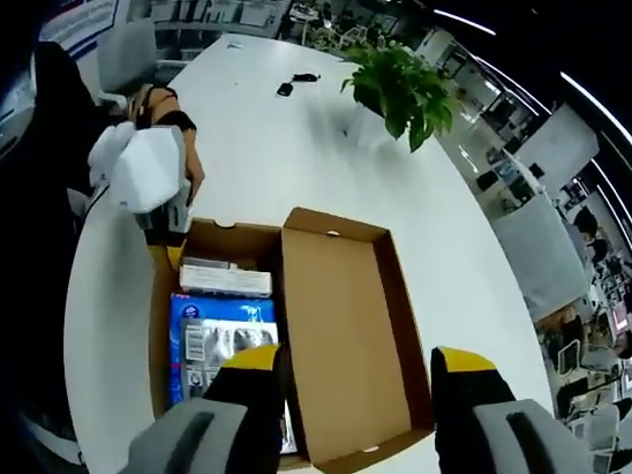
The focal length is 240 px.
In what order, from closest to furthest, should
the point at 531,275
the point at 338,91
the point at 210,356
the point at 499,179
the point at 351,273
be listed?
the point at 210,356 < the point at 351,273 < the point at 531,275 < the point at 338,91 < the point at 499,179

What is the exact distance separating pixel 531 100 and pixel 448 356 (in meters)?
6.279

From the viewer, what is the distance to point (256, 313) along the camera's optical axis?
28.4 centimetres

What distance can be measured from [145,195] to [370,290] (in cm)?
30.0

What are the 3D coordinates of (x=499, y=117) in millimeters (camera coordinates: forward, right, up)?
(4001, 4204, 2906)

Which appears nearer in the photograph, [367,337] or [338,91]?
[367,337]

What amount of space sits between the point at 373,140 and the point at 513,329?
0.703 m

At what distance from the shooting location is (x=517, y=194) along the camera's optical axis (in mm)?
2596

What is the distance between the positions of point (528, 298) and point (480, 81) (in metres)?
6.316

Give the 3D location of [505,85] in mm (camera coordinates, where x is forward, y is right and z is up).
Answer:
(3564, 4273, 3648)

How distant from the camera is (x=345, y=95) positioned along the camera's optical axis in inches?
35.97

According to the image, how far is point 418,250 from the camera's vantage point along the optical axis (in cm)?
52.2

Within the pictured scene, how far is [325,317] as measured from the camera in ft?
0.931

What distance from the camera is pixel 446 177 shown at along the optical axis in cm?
80.8

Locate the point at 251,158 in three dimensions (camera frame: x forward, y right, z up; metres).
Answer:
(0.508, -0.144, 0.172)

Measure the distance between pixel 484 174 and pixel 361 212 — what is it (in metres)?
3.362

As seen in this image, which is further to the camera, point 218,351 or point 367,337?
point 367,337

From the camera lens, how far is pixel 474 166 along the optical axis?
10.830 ft

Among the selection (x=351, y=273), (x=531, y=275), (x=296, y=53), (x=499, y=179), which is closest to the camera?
(x=351, y=273)

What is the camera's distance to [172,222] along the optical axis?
0.246 m

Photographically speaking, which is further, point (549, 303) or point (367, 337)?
point (549, 303)

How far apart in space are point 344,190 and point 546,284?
2.799 feet

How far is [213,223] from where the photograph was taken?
294 millimetres
